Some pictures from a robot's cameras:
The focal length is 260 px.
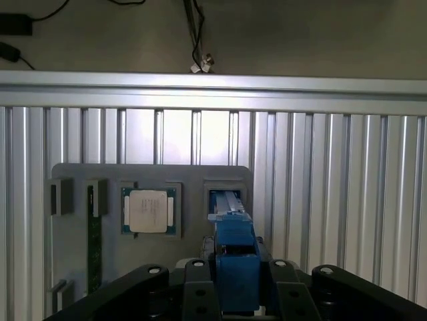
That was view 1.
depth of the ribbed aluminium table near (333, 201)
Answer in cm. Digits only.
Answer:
27.9
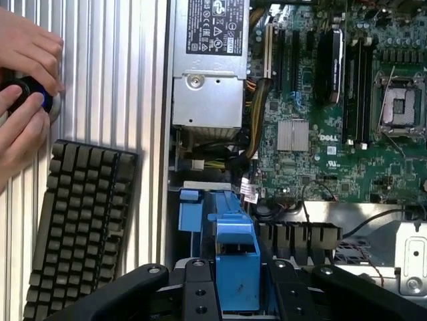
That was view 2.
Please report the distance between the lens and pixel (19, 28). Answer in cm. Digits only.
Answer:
35.6
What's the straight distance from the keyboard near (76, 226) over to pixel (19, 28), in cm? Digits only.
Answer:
28.6
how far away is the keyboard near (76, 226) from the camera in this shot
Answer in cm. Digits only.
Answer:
37.7
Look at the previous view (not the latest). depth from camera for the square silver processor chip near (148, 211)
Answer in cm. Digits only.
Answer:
25.7
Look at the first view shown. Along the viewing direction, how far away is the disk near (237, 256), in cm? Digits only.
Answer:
11.4
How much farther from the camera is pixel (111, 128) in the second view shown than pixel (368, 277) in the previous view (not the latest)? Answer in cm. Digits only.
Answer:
12.9
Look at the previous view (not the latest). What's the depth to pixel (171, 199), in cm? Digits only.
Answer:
25.9
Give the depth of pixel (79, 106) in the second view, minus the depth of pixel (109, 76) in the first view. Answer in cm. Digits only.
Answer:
13.8
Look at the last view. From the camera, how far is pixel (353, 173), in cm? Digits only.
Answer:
38.5
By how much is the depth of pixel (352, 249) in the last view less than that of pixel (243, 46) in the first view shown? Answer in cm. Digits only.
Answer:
71.3
